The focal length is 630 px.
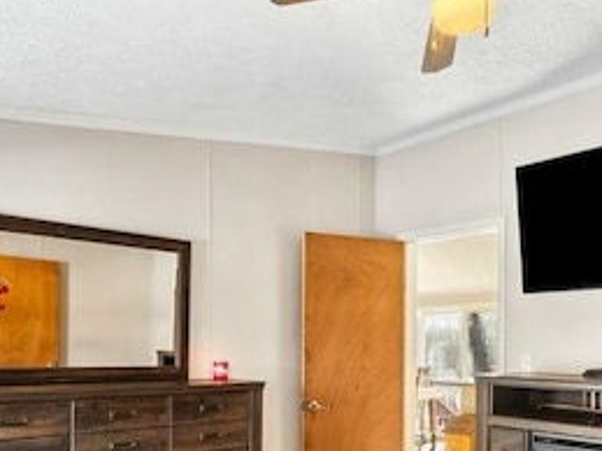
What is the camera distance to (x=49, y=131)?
3858 millimetres

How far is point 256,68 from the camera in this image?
334 cm

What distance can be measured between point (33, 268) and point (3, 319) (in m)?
0.32

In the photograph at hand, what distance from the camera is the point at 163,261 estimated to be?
4017 millimetres

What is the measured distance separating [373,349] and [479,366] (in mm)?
3081

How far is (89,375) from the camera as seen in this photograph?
3.56 metres

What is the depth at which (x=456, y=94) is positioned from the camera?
146 inches

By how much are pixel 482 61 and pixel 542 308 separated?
1.40 metres

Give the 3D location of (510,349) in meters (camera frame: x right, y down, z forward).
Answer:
(1.27, 0.76, 3.68)

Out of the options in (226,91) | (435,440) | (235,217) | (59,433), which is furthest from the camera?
(435,440)

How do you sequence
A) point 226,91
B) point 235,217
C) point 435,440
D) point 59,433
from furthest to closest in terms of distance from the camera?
point 435,440 → point 235,217 → point 226,91 → point 59,433

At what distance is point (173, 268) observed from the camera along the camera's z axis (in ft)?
13.3

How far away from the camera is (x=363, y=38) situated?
117 inches

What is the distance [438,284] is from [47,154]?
15.5 feet

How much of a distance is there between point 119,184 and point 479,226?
225cm

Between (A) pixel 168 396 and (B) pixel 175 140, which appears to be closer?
(A) pixel 168 396

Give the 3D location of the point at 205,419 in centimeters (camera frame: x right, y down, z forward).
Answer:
(-53, 109, 343)

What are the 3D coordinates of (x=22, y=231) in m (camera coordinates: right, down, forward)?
(-1.52, 0.06, 3.62)

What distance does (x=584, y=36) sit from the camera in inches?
117

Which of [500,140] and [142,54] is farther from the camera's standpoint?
[500,140]

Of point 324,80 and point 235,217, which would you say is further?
point 235,217

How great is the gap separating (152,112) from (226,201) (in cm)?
72

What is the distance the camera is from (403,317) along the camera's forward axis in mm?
4498
